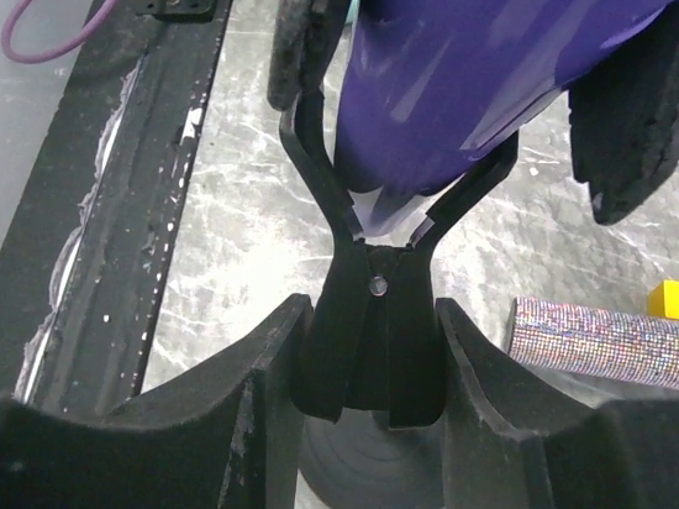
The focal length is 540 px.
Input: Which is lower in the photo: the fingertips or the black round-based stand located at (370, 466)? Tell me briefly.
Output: In the photo, the black round-based stand located at (370, 466) appears lower than the fingertips.
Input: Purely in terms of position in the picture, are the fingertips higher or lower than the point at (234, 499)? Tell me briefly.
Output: In the picture, the fingertips appear higher than the point at (234, 499).
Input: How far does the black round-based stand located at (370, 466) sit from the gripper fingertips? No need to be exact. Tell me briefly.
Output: About 18 cm from the black round-based stand located at (370, 466).
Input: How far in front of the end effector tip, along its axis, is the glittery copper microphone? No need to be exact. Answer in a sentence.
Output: That'd be 6 cm.
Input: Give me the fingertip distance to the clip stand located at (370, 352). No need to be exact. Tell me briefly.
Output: Close to 3 cm.
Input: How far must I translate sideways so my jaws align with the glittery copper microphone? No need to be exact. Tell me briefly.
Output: Should be 14 cm to the right.
